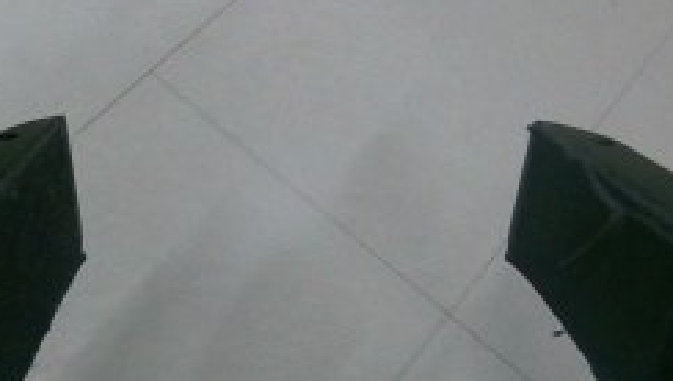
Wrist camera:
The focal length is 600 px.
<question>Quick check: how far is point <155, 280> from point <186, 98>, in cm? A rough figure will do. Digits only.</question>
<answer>5</answer>
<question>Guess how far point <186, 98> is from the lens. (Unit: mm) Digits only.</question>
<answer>146</answer>
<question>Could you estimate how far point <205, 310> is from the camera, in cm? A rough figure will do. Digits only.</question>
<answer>12</answer>
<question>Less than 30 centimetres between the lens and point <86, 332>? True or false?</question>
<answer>true</answer>
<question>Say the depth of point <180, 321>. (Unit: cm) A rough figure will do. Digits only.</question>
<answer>12</answer>
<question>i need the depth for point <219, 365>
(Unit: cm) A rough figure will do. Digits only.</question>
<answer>12</answer>
